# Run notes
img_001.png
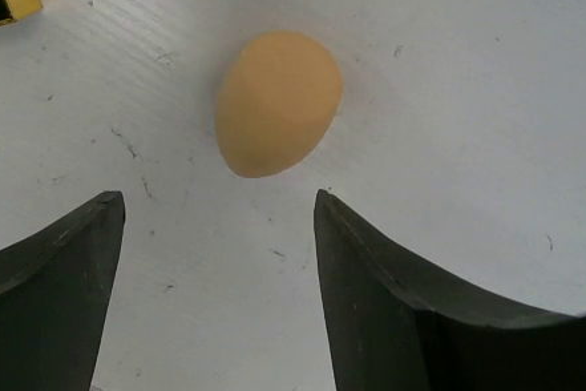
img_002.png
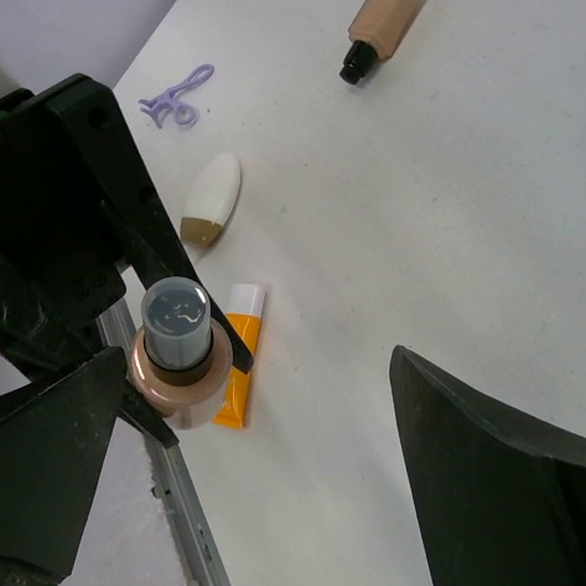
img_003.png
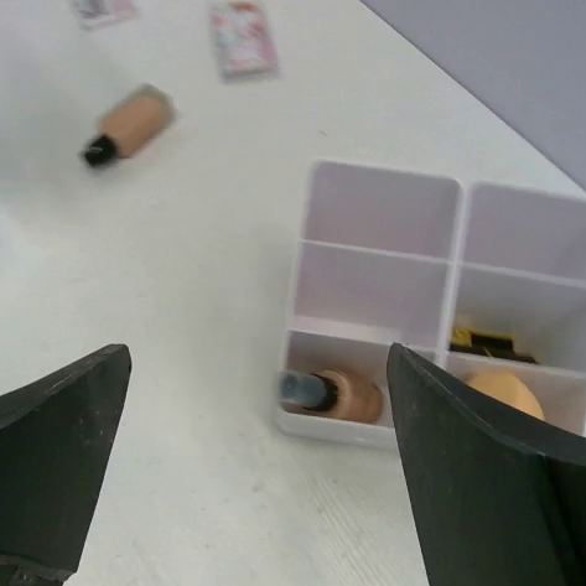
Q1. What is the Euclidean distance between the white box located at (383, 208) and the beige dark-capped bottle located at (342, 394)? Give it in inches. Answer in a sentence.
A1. I'd say 4.9 in.

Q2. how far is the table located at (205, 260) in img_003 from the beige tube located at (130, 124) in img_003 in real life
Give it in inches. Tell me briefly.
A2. 5.9 in or so.

